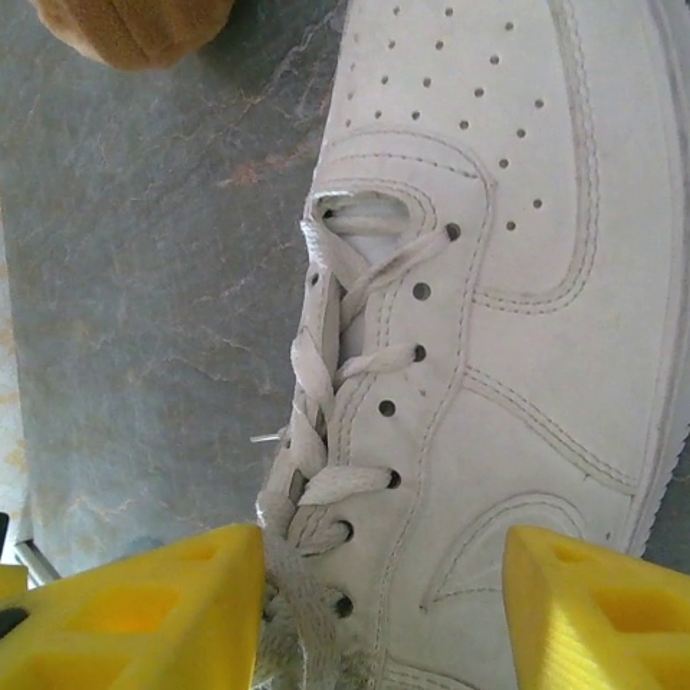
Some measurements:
Prompt: Could you tell me the side and height adjustment to line the gripper up with the shoe at pixel column 516, row 212 in cm?
Response: right: 3 centimeters, up: 5 centimeters

Prompt: I need to center on the brown teddy bear at pixel column 127, row 35. Shift left or right?
Response: left

Prompt: Range to the shoe at pixel column 516, row 212 in cm?
Response: 11 centimeters

Prompt: To have my jaws aim straight at the brown teddy bear at pixel column 127, row 35, which way in my camera view: up or down?
Response: up

